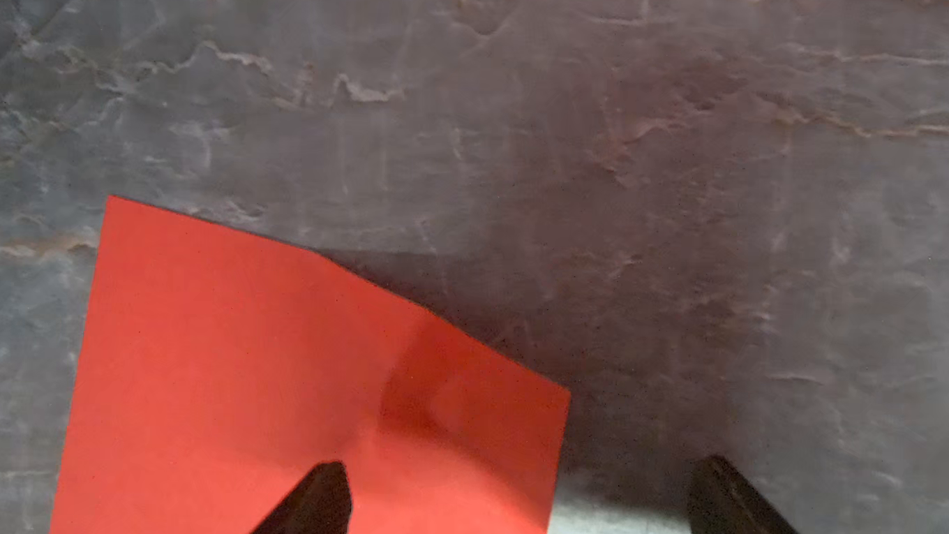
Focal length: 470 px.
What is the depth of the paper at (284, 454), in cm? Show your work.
True size ≈ 11.8 cm
Edge pixels: (71, 417), (550, 501)
Size in the image = √((550 - 71)² + (501 - 417)²) = 486 px
Distance = focal length · true size / size in the image = 470 · 11.8 / 486 = 11.4 cm
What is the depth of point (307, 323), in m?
0.108
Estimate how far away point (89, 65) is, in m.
0.113
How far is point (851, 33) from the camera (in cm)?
9.4
